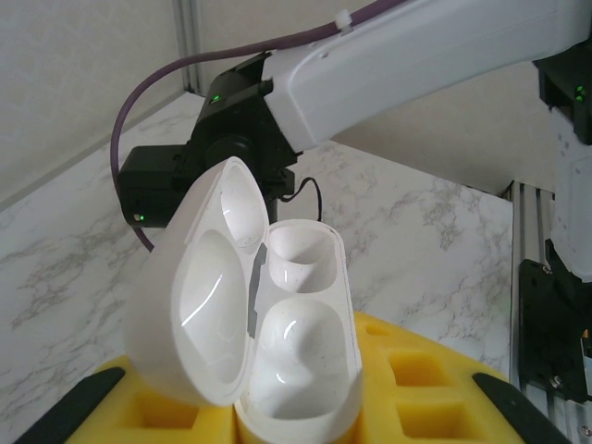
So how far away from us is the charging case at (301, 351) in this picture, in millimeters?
The charging case at (301, 351) sits about 65 mm away.

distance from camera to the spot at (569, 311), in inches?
Around 16.5 in.

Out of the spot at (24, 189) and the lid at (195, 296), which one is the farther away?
Farther: the spot at (24, 189)

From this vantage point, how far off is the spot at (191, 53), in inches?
The spot at (191, 53) sits about 31.2 in away.

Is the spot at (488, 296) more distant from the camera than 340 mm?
Yep.

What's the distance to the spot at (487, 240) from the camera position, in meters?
Approximately 0.571 m.

